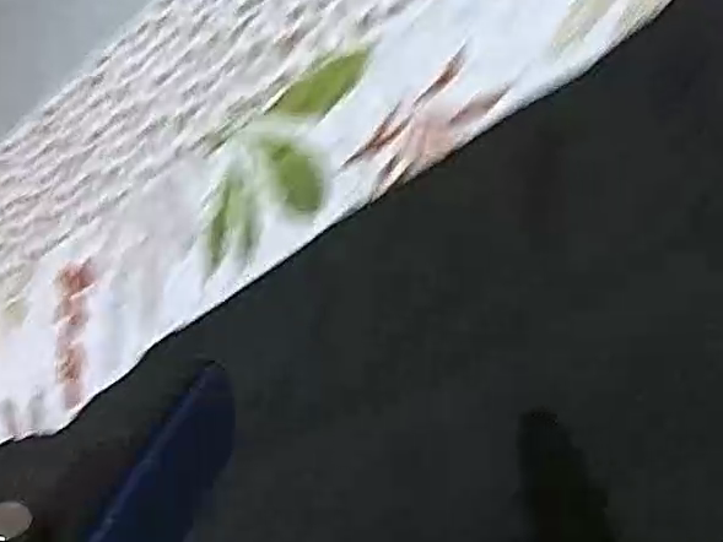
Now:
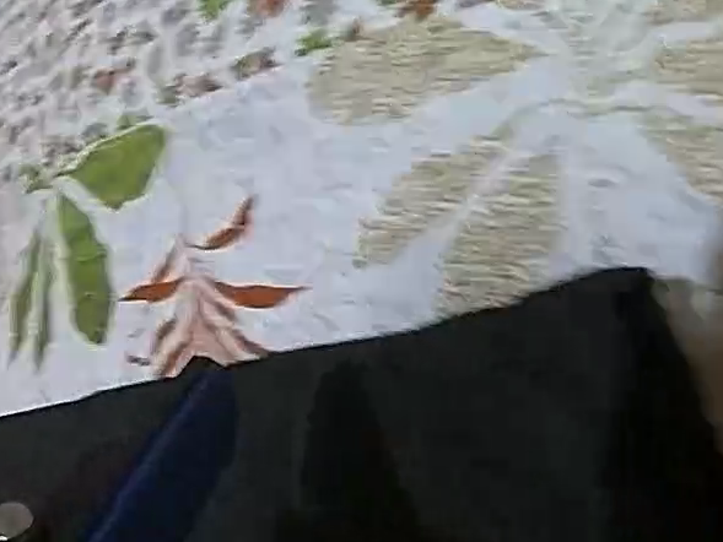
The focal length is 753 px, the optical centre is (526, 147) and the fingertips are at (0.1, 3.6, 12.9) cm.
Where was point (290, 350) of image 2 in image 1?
[506, 120]
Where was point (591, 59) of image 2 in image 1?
out of view
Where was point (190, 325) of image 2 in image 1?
[417, 149]
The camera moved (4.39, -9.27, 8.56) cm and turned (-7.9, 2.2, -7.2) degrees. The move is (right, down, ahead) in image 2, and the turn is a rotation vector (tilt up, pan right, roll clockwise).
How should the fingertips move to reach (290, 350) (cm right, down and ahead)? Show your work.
In image 1: (506, 120)
Lens distortion: large, but it has little effect on this depth
Without the rotation = (506, 120) rotated by (7.9, -2.2, 7.2) degrees = (487, 11)
Shift in y = 11 - 350 = -339 px
Pixels from centre = 11 - 147 = -136 px
Depth = (focal length · move down - pixels from centre · move ahead) / shift = (753 · (-9.27) - (-136) · 8.56) / (-339) = (-6980.31 - (-1164.16)) / (-339) = -5816.15 / (-339) = 17.2 cm
Right of the camera ≈ -5.7 cm
Down from the camera ≈ 4.9 cm
Offset = (right, down, depth) - fingertips = (-5.7, 4.9, 17.2) - (0.1, 3.6, 12.9) = (-5.8, 1.3, 4.3) cm
Between the fingers? no
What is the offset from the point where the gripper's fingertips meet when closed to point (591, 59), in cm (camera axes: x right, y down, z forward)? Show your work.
In image 1: out of view, so can't triangulate
Depth ≈ 15.9 cm
Right of the camera = (x - centre x) · depth / focal length = (591 - 526) · 15.9 / 753 = 1.4 cm
Down from the camera = (y - centre y) · depth / focal length = (59 - 147) · 15.9 / 753 = -1.9 cm
Offset = (right, down, depth) - fingertips = (1.4, -1.9, 15.9) - (0.1, 3.6, 12.9) = (1.3, -5.5, 3.0) cm
Between the fingers? no
